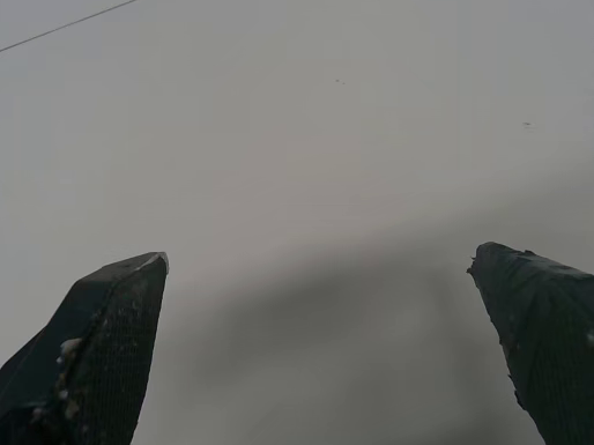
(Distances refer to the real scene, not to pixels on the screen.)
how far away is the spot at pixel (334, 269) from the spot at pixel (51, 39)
About 18 centimetres, straight-line.
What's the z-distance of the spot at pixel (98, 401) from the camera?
Its depth is about 7 centimetres.
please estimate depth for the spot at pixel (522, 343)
I'd say 8 centimetres.
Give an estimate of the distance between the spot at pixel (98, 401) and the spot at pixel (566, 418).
About 7 centimetres apart.
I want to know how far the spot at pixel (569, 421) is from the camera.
Estimated at 7 centimetres.
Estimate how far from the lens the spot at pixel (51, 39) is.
That's 22 centimetres.
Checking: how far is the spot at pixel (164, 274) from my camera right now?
10 centimetres.
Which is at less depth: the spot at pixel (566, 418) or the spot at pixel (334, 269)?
The closer one is the spot at pixel (566, 418).
